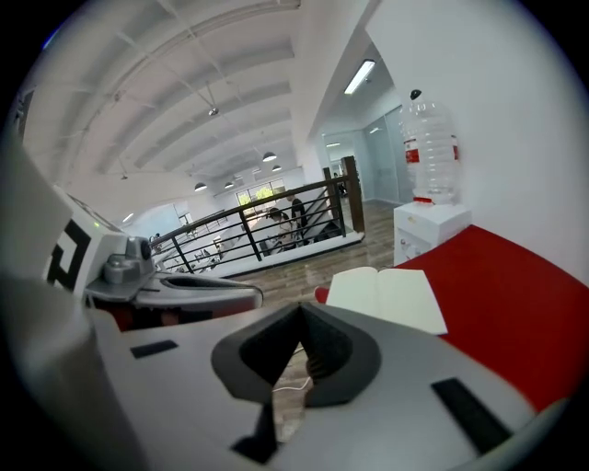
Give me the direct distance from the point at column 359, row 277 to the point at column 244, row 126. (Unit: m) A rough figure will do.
5.54 m

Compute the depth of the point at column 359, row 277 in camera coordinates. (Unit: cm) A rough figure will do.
40 cm

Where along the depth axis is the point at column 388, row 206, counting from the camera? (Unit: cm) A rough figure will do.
336 cm

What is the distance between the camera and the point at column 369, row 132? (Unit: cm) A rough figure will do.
355 cm

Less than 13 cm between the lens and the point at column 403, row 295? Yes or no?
No

